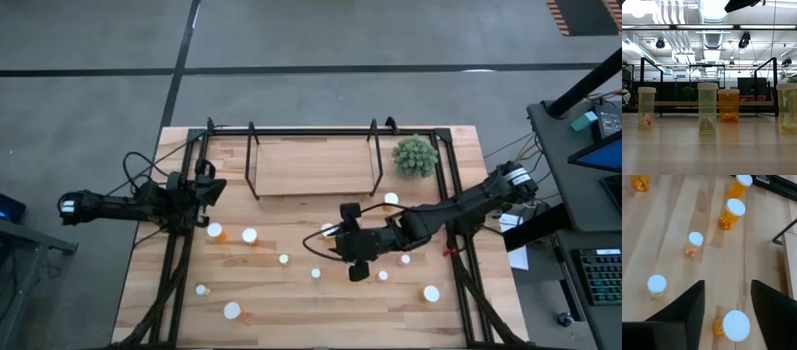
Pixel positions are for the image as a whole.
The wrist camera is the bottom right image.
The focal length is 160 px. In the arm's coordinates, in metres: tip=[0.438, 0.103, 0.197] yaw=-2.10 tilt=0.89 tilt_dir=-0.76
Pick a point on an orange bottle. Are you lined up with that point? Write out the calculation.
Orange bottle: pixel (729, 324)
Spot straight below the gripper: (691, 323)
Gap right in the image ≈ 0.050 m
Gap up in the image ≈ -0.007 m
Image right, in the arm's axes = (cos(yaw), sin(yaw)) = (cos(-2.10), sin(-2.10)) = (-0.505, -0.863)
Image up, in the arm's axes = (-sin(yaw), cos(yaw)) = (0.863, -0.505)
Move = gap right × image right + gap up × image up = 0.050 × (-0.505, -0.863) + (-0.007) × (0.863, -0.505) = (-0.031, -0.040) m
Goal = tip + move = (0.438, 0.103) + (-0.031, -0.040) = (0.407, 0.063) m
Length of the move = √((-0.031)² + (-0.040)²) = 0.051 m
Lined up (within 0.02 m)? 0.051 ≥ 0.02, so no
